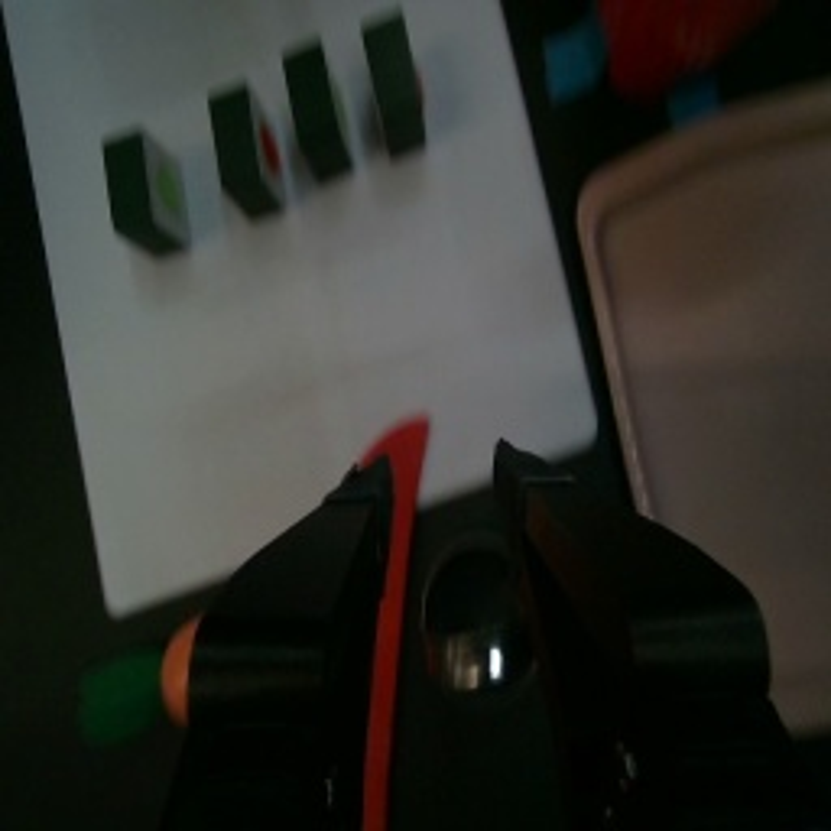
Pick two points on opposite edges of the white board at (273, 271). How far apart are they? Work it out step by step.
True size: about 27.0 cm
Endpoints: (55, 309), (551, 224)
Size in pixels = sqrt((551 - 55)^2 + (309 - 224)^2) = 503 px
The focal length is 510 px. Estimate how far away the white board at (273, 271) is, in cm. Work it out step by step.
Depth = focal length * true size / size in pixels = 510 * 27.0 / 503 = 27.4 cm
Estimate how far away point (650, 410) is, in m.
0.25
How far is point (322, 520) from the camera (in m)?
0.10
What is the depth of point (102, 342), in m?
0.28
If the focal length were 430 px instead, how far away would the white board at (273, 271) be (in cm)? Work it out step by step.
Depth = focal length * true size / size in pixels = 430 * 27.0 / 503 = 23.1 cm
